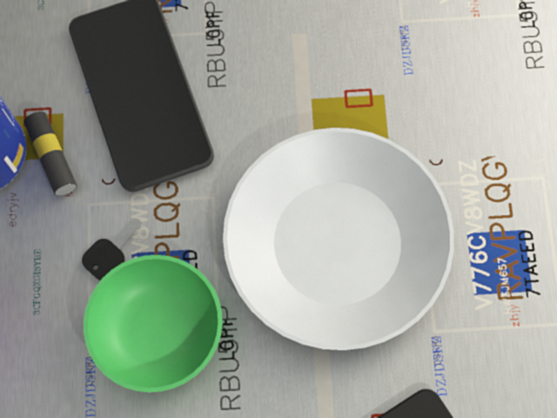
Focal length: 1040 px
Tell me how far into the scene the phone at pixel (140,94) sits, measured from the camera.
Maybe 31.7 inches.
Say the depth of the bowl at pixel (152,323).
The bowl at pixel (152,323) sits about 29.7 inches away.
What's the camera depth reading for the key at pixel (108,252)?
Around 30.4 inches.
